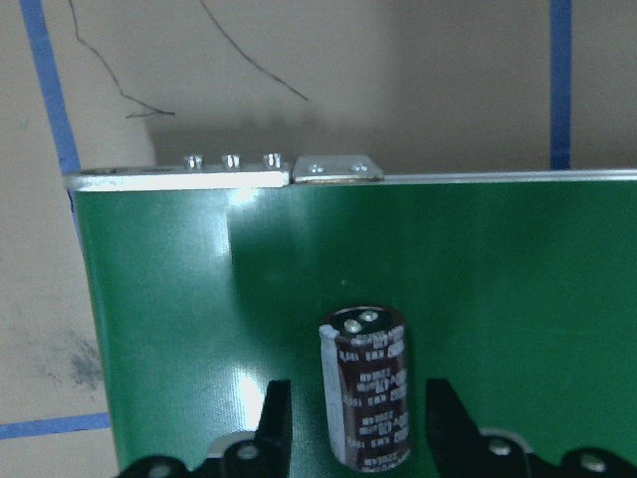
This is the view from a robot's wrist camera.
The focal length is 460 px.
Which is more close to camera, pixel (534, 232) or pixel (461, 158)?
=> Pixel (534, 232).
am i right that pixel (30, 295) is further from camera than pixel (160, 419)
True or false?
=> True.
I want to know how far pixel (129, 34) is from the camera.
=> Approximately 214mm.
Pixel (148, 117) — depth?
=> Approximately 224mm.
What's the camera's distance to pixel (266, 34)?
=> Approximately 215mm.
